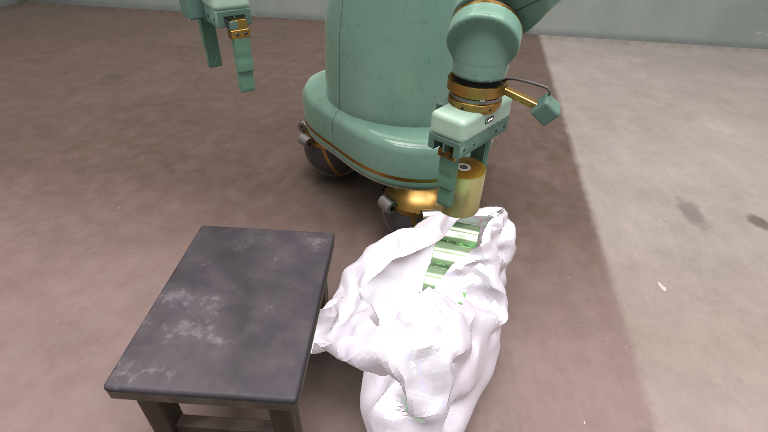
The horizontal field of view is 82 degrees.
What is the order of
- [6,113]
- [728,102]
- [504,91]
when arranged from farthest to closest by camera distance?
1. [728,102]
2. [6,113]
3. [504,91]

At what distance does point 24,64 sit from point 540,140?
1980 mm

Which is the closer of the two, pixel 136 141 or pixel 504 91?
pixel 504 91

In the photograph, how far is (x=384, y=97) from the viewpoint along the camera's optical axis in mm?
811

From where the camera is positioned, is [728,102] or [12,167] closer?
[12,167]

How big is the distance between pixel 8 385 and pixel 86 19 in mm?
2276

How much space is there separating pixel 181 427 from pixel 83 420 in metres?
0.192

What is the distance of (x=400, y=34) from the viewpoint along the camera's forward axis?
74.6 cm

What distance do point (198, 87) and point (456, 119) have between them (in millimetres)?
1406

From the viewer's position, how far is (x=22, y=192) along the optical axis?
3.535ft

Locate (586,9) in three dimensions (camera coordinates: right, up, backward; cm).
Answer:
(100.9, 102.9, -221.5)

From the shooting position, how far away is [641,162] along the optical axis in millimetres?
1280

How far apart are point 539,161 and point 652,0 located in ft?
4.992

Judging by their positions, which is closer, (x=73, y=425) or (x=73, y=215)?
(x=73, y=425)

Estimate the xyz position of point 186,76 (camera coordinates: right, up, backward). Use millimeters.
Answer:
(-759, 536, -1709)

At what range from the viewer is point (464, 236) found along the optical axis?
2.455ft

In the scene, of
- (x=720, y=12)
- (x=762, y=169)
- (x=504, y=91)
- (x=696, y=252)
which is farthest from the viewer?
(x=720, y=12)

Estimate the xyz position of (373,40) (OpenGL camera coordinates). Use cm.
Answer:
(-1.8, 30.2, -76.4)

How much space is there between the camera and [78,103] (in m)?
1.488

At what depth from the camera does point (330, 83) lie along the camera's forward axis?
2.929ft

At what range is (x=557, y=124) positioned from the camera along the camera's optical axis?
146.4cm

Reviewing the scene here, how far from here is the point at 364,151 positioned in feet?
2.766

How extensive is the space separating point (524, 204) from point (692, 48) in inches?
70.73
